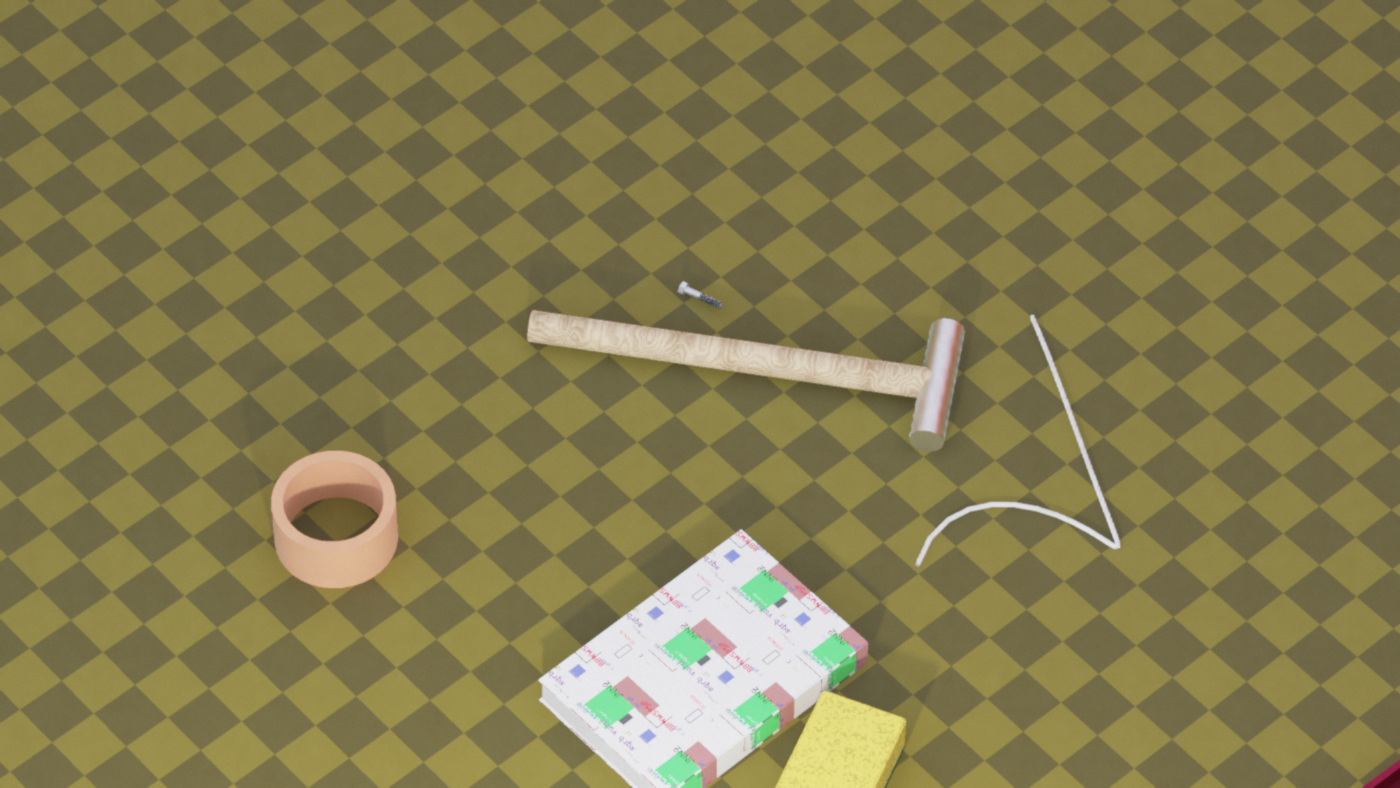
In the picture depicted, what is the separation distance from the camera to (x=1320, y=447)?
14.244 ft

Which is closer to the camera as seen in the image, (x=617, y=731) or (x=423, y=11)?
(x=617, y=731)

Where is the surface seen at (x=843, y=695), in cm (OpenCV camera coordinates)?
(10.7, 22.5, 420.1)

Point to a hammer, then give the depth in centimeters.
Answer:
(781, 362), 435.9 centimeters

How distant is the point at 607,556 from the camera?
4276 millimetres

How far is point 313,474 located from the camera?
427.8 centimetres

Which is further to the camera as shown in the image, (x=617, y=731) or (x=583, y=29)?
(x=583, y=29)

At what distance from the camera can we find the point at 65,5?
4.61 meters

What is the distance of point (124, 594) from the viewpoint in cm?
425.3

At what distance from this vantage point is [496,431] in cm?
434.7

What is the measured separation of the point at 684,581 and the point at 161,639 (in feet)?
1.29

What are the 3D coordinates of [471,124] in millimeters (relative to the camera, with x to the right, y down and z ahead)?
(-184, -217, 4531)

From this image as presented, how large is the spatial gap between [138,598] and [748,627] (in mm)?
462

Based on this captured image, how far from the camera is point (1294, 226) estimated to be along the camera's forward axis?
447.3cm

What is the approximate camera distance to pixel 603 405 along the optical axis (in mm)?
4362

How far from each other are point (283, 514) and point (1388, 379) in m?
0.87

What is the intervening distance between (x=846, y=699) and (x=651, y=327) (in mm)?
389
